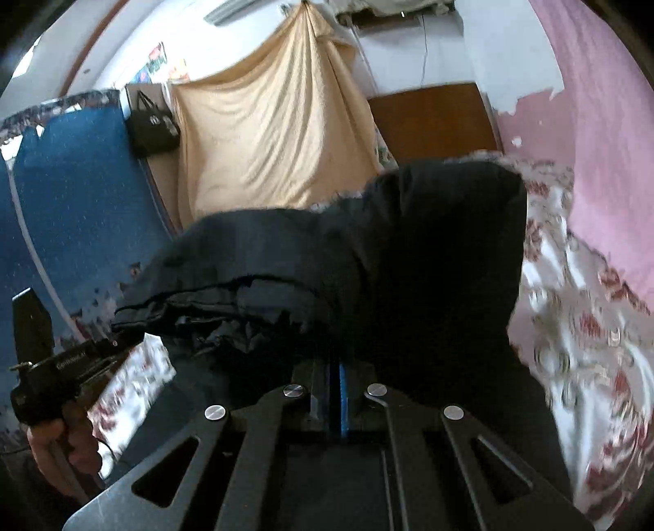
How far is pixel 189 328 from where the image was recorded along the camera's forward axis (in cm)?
12.3

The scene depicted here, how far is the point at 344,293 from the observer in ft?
0.372

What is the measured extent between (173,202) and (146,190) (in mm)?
214

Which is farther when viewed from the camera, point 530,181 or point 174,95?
point 174,95

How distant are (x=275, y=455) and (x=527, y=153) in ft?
4.824

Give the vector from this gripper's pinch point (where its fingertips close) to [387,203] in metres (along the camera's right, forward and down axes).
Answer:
(0.031, 0.003, -0.076)

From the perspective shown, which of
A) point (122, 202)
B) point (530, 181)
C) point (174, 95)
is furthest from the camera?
point (174, 95)

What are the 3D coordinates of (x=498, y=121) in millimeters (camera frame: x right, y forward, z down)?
(1021, 1043, -935)

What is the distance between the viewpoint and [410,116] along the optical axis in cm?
119.0

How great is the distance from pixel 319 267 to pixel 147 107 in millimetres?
1630

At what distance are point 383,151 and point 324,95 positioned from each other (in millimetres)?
463

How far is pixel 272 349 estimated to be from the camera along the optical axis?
11.7cm

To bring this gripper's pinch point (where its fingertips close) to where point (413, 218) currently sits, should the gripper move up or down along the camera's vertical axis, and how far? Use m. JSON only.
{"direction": "up", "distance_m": 0.068}

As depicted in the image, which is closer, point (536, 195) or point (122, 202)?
point (536, 195)

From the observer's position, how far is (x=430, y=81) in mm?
1079

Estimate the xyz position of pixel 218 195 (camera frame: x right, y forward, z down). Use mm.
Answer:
(-559, 1142, -411)

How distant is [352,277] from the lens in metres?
0.117

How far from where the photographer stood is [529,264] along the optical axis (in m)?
0.317

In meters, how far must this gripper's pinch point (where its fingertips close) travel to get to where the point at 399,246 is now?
0.064

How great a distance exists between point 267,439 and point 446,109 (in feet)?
5.330

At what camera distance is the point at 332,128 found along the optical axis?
3.754 ft

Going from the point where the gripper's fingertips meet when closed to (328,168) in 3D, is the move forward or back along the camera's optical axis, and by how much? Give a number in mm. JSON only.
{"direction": "forward", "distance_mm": 1025}

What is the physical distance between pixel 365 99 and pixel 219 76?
37.94 inches

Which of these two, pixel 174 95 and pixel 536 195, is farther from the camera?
pixel 174 95

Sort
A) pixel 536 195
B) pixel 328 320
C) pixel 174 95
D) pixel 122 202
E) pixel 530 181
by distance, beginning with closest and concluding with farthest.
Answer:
pixel 328 320 → pixel 536 195 → pixel 530 181 → pixel 122 202 → pixel 174 95

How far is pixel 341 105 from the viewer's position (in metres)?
1.197

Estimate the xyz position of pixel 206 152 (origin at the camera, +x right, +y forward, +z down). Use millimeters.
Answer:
(-718, 1225, -726)
